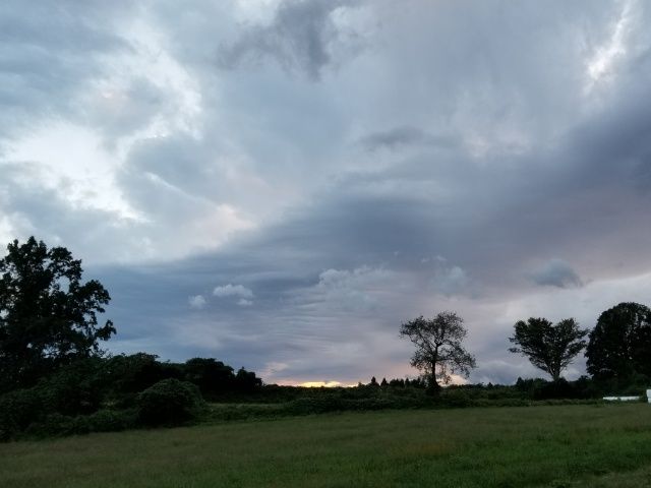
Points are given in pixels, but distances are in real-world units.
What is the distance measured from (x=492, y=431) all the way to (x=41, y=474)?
17.9 m

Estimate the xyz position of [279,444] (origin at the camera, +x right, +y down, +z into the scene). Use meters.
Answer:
(-1.96, 8.49, 24.94)

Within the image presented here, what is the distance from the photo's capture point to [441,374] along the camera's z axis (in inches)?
2207

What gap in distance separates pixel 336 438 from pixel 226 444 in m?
4.93

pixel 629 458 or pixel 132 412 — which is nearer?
pixel 629 458

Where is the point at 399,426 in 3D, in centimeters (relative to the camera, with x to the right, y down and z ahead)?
(386, 956, 3089)

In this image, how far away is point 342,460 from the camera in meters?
18.9

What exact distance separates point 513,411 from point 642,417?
38.7ft

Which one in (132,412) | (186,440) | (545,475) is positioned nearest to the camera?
(545,475)

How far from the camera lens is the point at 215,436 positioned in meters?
31.1

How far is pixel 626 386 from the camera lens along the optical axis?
67.9 m

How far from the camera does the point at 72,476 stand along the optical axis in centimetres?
1972

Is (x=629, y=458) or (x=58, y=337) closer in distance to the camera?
(x=629, y=458)

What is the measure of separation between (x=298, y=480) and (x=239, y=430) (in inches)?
766

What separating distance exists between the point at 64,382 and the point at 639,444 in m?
39.9

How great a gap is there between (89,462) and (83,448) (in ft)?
22.3

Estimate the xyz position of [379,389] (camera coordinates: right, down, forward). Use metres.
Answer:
(5.49, 14.73, 59.53)

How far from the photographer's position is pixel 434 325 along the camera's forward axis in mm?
55875

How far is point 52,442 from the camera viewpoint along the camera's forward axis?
3575cm

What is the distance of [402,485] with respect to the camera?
1438cm

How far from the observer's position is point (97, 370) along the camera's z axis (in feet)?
154

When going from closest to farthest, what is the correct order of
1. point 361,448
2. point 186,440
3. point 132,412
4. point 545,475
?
1. point 545,475
2. point 361,448
3. point 186,440
4. point 132,412
